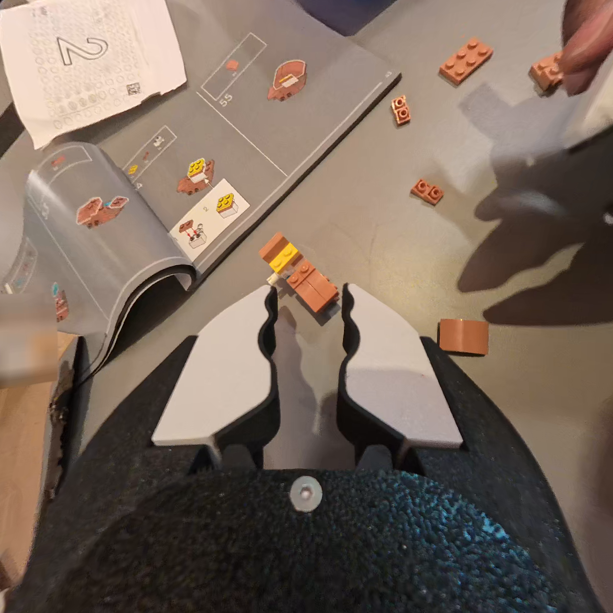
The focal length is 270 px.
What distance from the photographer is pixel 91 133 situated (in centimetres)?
24.3

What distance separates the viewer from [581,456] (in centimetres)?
11.9

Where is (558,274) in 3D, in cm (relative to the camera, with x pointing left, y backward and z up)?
(-12.6, -13.3, 1.6)

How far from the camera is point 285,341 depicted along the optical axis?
165 millimetres

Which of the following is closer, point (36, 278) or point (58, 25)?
point (36, 278)

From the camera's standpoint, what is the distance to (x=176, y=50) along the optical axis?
22.8 cm

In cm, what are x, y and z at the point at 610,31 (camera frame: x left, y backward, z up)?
(-8.2, -7.3, 7.5)

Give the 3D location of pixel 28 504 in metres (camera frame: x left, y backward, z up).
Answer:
(0.198, -0.193, -0.142)

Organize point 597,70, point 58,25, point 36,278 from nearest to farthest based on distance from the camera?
point 597,70 → point 36,278 → point 58,25

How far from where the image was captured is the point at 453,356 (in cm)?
14.0

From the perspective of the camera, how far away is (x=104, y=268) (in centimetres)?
16.5

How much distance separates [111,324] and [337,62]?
229mm

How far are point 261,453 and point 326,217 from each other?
148 millimetres

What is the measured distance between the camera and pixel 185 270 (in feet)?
0.56

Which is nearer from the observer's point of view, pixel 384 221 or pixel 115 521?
pixel 115 521

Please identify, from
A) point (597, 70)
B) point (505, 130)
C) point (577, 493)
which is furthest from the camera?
point (505, 130)

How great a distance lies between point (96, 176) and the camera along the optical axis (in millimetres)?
182

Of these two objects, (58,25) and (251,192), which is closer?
(251,192)

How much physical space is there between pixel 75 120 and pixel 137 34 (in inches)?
3.70

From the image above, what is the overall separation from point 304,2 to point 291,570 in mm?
310

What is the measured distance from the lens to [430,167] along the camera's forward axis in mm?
158

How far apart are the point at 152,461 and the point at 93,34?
0.38 metres

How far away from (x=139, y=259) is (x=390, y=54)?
206 mm
